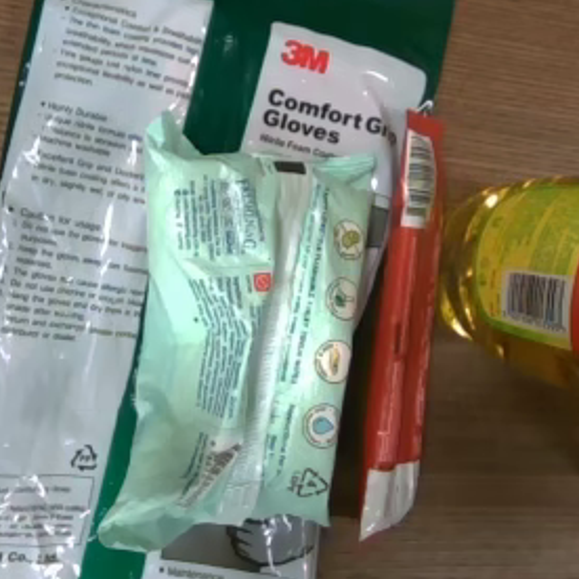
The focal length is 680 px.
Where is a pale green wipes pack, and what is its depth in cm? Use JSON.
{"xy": [248, 342], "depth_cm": 19.1}
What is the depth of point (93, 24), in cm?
21.1
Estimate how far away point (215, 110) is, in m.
0.219
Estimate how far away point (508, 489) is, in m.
0.263
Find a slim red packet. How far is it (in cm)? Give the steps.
Pixel: (395, 342)
Edges: (389, 527), (417, 112)
Size in pixels = sqrt((417 - 389)^2 + (527 - 112)^2) = 416 px
Real size ≈ 14.3 cm
Distance from the camera = focal length * real size / size in pixels = 680 * 14.3 / 416 = 23.4 cm
